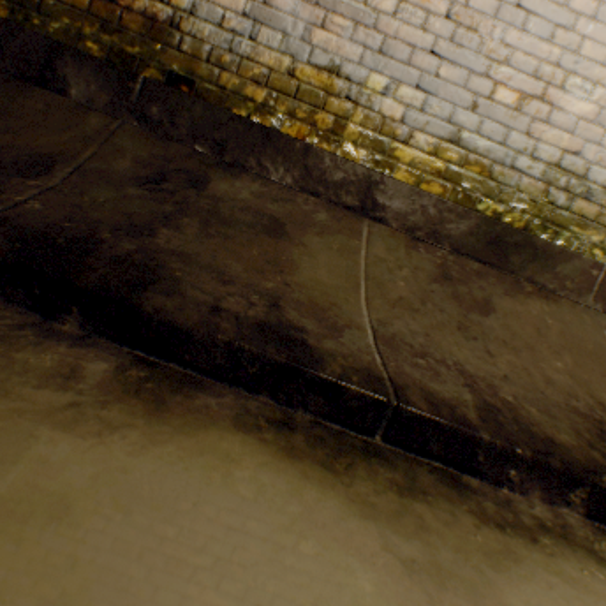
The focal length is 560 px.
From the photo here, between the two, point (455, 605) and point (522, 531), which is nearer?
point (455, 605)

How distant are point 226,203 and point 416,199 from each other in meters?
0.99

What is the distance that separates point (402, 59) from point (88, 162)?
1596 millimetres

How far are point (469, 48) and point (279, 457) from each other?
2303mm

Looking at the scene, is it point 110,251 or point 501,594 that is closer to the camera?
point 501,594

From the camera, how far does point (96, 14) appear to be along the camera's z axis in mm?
2549

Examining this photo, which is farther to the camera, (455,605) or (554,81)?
(554,81)

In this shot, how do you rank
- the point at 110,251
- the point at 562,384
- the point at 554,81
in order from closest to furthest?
1. the point at 110,251
2. the point at 562,384
3. the point at 554,81

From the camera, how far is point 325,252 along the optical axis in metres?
2.40

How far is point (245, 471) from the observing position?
1204mm

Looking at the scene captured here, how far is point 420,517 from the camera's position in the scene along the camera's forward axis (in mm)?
1330

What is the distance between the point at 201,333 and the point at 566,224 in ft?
7.45

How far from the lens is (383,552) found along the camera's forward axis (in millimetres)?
1151

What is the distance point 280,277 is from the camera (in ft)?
6.92

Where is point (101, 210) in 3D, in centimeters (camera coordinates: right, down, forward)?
(-73, -34, 198)

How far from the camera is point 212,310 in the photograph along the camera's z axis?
5.30ft

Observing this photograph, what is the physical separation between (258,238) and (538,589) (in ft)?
4.84

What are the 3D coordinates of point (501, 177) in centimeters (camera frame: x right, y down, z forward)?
(102, -67, 289)

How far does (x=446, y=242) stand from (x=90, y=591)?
239 centimetres

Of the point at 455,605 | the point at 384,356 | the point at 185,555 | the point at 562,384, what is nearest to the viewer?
the point at 185,555

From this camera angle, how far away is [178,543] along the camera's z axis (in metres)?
0.94

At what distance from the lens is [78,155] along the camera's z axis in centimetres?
223

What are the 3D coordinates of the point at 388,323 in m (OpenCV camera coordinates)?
(0.31, 0.06, 2.14)
